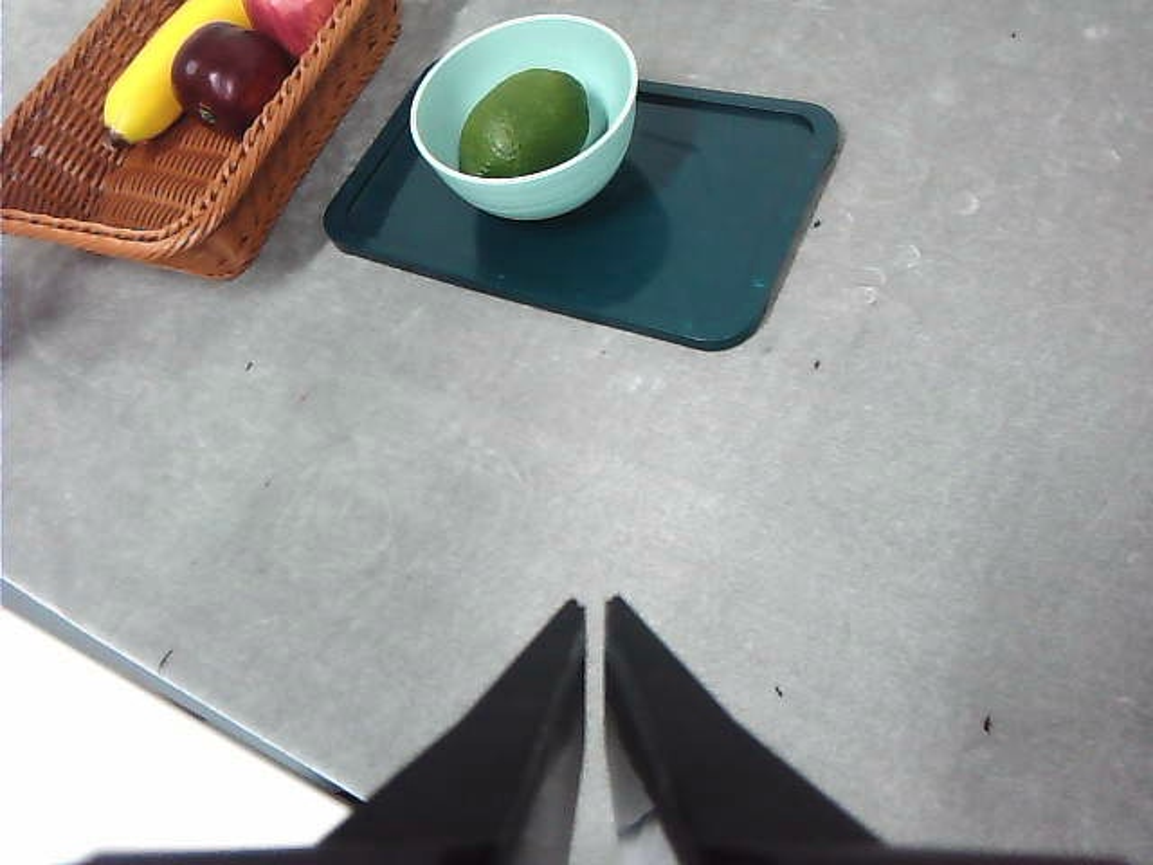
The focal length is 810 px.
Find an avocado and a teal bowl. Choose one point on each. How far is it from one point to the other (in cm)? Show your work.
Avocado: at (525, 121), depth ≈ 41.4 cm
Teal bowl: at (599, 76), depth ≈ 43.6 cm
Gap across the image ≈ 5.0 cm
Depth gap = 43.6 − 41.4 = 2.2 cm
Total distance = √(gap across the image² + depth gap²) = √(5.0² + 2.2²) = 5.5 cm
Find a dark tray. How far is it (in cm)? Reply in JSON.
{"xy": [721, 217], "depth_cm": 42.6}
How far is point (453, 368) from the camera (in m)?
0.419
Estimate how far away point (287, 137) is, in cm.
46.7
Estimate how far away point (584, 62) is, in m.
0.439
